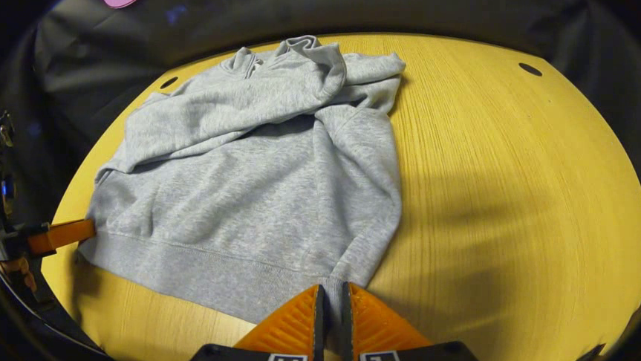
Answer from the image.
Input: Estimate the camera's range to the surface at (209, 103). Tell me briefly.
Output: The distance from the camera to the surface at (209, 103) is 237 millimetres.
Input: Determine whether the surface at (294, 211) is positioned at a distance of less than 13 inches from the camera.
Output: Yes
